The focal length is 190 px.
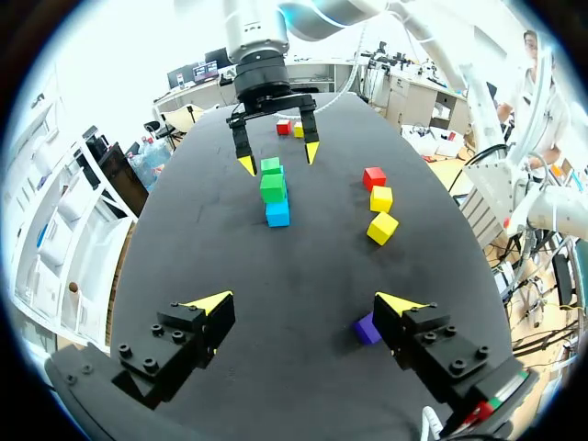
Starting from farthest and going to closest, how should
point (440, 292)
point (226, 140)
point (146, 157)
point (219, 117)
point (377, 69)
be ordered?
1. point (377, 69)
2. point (146, 157)
3. point (219, 117)
4. point (226, 140)
5. point (440, 292)

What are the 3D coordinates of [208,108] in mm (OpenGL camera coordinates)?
(-1585, 1934, -2522)

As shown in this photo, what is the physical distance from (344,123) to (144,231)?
57.8 centimetres

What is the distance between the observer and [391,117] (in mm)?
1819

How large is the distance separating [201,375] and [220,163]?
0.415 metres

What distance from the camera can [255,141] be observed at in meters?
0.452

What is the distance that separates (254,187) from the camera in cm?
34.7

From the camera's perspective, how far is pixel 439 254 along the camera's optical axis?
24.4 centimetres

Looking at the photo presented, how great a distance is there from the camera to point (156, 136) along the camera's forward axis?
156.5 cm

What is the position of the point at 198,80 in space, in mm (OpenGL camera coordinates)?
(-1367, 1895, -1729)

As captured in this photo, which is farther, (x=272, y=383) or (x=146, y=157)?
(x=146, y=157)

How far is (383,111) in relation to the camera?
2.217 m

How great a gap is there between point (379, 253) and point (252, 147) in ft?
1.225

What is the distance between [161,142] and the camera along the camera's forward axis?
58.92 inches

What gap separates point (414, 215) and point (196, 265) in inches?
14.25

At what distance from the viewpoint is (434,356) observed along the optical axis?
4.1 cm

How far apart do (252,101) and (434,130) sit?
91.86 inches

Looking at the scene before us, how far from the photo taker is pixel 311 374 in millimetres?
168

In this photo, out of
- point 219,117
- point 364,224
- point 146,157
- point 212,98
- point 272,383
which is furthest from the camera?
point 212,98

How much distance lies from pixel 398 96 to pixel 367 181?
1.996m

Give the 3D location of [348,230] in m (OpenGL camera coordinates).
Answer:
(0.068, -0.008, -0.282)

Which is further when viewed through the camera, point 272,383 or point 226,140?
point 226,140
